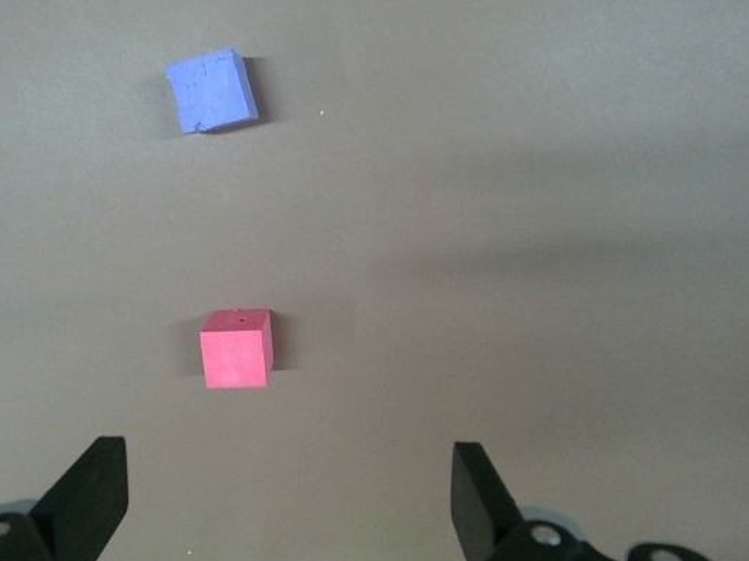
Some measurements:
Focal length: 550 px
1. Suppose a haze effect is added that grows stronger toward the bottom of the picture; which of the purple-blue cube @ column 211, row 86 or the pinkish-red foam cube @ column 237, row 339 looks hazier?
The pinkish-red foam cube
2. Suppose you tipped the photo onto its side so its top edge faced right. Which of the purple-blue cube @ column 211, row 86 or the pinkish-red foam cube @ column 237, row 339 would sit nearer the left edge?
The pinkish-red foam cube
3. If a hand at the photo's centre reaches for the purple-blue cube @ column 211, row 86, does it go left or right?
Left
